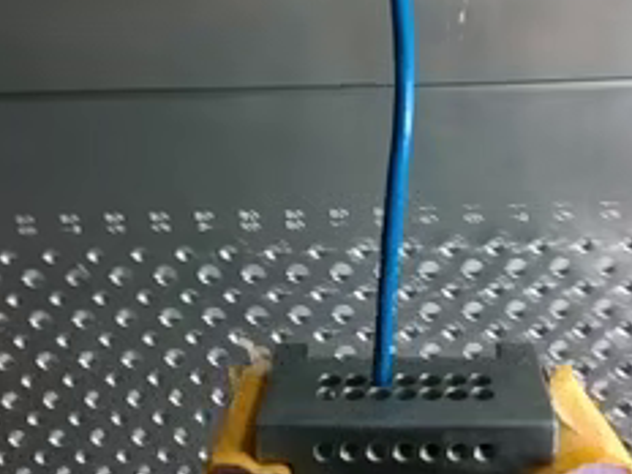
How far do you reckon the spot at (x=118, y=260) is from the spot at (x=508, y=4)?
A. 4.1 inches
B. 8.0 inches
B
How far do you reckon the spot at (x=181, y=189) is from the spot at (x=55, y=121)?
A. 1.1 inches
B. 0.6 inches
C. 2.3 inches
C
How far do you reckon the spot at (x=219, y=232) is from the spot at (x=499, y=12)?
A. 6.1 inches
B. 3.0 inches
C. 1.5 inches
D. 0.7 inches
A
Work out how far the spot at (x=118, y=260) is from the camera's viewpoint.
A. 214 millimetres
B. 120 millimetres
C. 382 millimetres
C
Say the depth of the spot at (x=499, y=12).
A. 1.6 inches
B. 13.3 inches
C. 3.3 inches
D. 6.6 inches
B
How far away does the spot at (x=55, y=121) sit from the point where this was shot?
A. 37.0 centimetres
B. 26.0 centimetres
A
